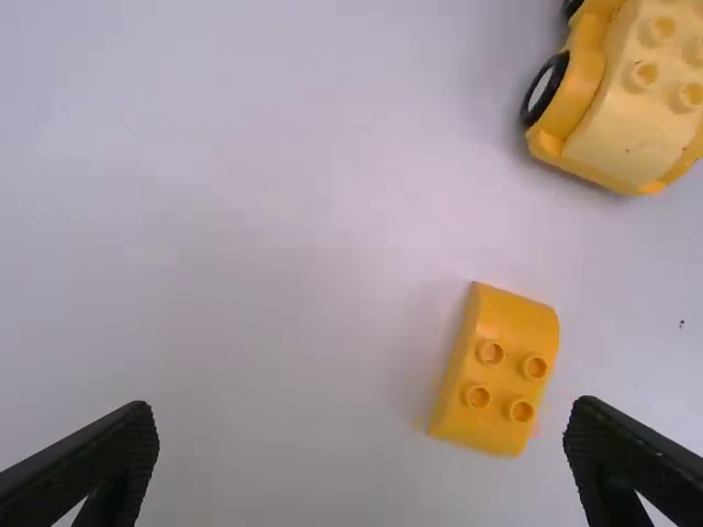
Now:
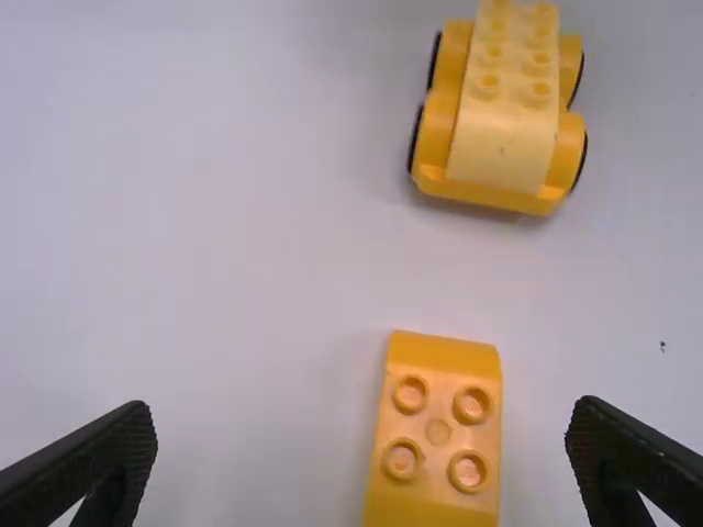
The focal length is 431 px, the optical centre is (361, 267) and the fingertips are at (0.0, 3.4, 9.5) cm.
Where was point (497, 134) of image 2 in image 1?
[629, 133]
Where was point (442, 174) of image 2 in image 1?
[559, 147]
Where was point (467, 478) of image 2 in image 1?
[517, 415]
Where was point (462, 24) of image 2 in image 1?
out of view
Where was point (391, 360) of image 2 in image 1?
[478, 323]
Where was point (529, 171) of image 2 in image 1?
[643, 171]
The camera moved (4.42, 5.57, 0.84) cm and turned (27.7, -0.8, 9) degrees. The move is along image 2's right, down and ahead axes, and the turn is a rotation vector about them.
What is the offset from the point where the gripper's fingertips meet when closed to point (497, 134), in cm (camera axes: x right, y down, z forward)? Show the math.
Match in image 1: (629, 133)
Lens distortion: small
Corrected for the turn = (629, 133) rotated by (-27.7, 0.8, -9) degrees = (616, 306)
Parallax in y = 306 - 134 = 172 px
Pixels from centre = 306 - 267 = 39 px
Depth = (focal length * move down - pixels from centre * move ahead) / parallax = (431 * 5.57 - 39 * 0.84) / 172 = (2400.67 - 32.76) / 172 = 2367.91 / 172 = 13.8 cm
Right of the camera = (x - centre x) * depth / focal length = (497 - 361) * 13.8 / 431 = 4.4 cm
Down from the camera = (y - centre y) * depth / focal length = (134 - 267) * 13.8 / 431 = -4.3 cm
From the fingertips = (right, down, depth) - fingertips = (4.4, -4.3, 13.8) - (0.0, 3.4, 9.5) = (4.4, -7.7, 4.3) cm
Between the fingers? no
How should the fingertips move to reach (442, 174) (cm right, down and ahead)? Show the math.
Match in image 1: (559, 147)
Lens distortion: small
Corrected for the turn = (559, 147) rotated by (-27.7, 0.8, -9) degrees = (556, 329)
Parallax in y = 329 - 174 = 155 px
Pixels from centre = 329 - 267 = 62 px
Depth = (focal length * move down - pixels from centre * move ahead) / parallax = (431 * 5.57 - 62 * 0.84) / 155 = (2400.67 - 52.08) / 155 = 2348.59 / 155 = 15.2 cm
Right of the camera = (x - centre x) * depth / focal length = (442 - 361) * 15.2 / 431 = 2.9 cm
Down from the camera = (y - centre y) * depth / focal length = (174 - 267) * 15.2 / 431 = -3.3 cm
From the fingertips = (right, down, depth) - fingertips = (2.9, -3.3, 15.2) - (0.0, 3.4, 9.5) = (2.9, -6.7, 5.7) cm
Between the fingers? no
